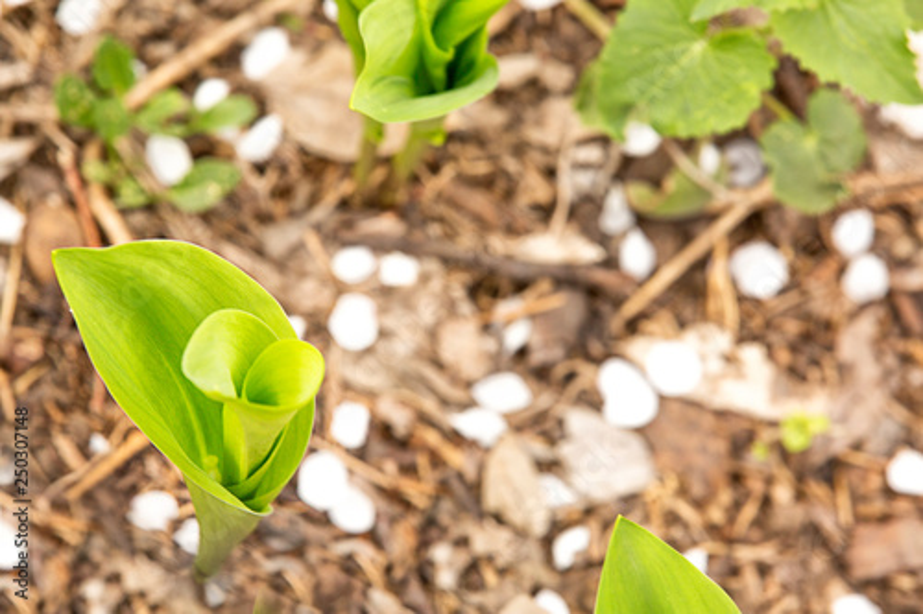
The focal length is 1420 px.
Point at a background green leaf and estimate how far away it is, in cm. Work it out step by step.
Location: (815, 153)
Endpoints: (789, 205), (842, 96)
Size in pixels = sqrt((842 - 789)**2 + (205 - 96)**2) = 121 px
True size ~ 4.1 cm
Depth = focal length * true size / size in pixels = 1420 * 4.1 / 121 = 48.1 cm
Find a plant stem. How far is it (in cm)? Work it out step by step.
Location: (368, 153)
Endpoints: (359, 192), (373, 120)
Size in pixels = sqrt((373 - 359)**2 + (192 - 120)**2) = 73 px
True size ~ 2.4 cm
Depth = focal length * true size / size in pixels = 1420 * 2.4 / 73 = 46.7 cm
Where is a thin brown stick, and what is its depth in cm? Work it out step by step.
Location: (501, 262)
Endpoints: (338, 236), (634, 284)
Size in pixels = sqrt((634 - 338)**2 + (284 - 236)**2) = 300 px
True size ~ 10.2 cm
Depth = focal length * true size / size in pixels = 1420 * 10.2 / 300 = 48.3 cm
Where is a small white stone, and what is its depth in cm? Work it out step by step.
Location: (626, 395)
Endpoints: (606, 360), (643, 425)
Size in pixels = sqrt((643 - 606)**2 + (425 - 360)**2) = 75 px
True size ~ 2.5 cm
Depth = focal length * true size / size in pixels = 1420 * 2.5 / 75 = 47.3 cm
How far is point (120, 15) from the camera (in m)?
0.478
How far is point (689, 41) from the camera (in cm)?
42.5
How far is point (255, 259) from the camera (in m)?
0.460
